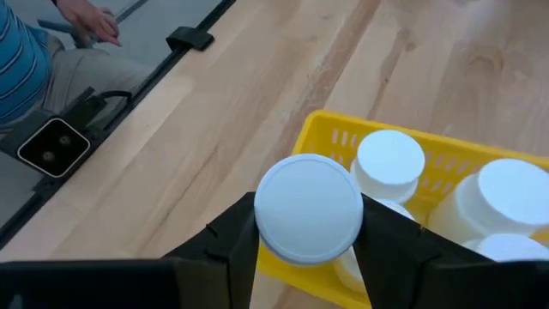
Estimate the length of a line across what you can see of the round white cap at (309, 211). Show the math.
Real size ≈ 3.7 cm
Edge pixels: (283, 159), (332, 258)
Size in the image = sqrt((332 - 283)^2 + (258 - 159)^2) = 110 px
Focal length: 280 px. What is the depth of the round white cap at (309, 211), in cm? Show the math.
Distance = focal length * real size / size in the image = 280 * 3.7 / 110 = 9.4 cm
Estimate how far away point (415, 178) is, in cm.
14.7
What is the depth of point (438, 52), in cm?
29.2
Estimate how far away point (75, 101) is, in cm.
25.7
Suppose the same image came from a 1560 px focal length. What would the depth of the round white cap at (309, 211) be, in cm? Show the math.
Distance = focal length * real size / size in the image = 1560 * 3.7 / 110 = 52.5 cm
